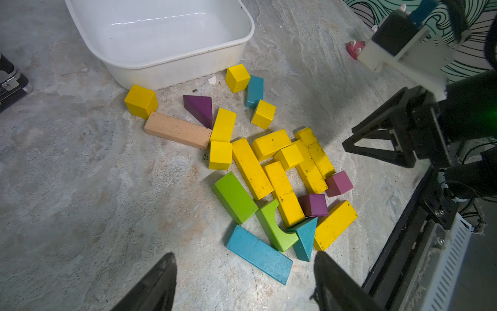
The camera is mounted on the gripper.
How much does the teal block located at column 244, row 244 measure along its longest side? Reply in plain English.
About 0.090 metres.
Could you estimate how far the teal block located at column 244, row 244 is from the camera? Reply in plain English.
About 0.225 metres from the camera.
What's the camera depth reading for the purple triangle? Reply in plain English.
Roughly 0.258 metres from the viewpoint.
